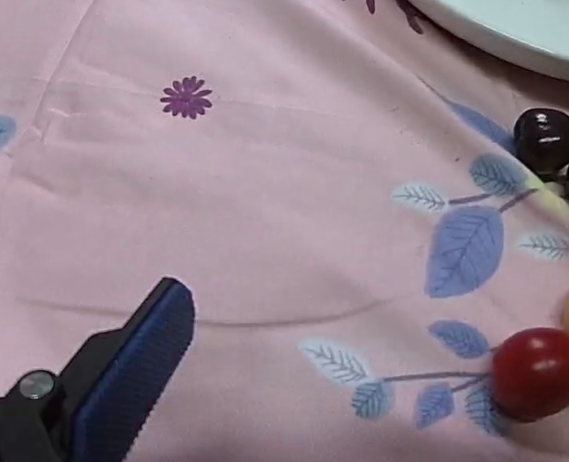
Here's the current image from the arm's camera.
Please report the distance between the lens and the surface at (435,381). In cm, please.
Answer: I'd say 15.9 cm.
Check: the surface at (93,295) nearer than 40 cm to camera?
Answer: yep
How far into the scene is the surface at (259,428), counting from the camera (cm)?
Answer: It's roughly 15.3 cm from the lens.
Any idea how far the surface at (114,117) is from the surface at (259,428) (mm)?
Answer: Approximately 152 mm.
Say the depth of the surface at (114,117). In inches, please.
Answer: That's 8.8 in.
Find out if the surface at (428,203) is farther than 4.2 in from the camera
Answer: yep
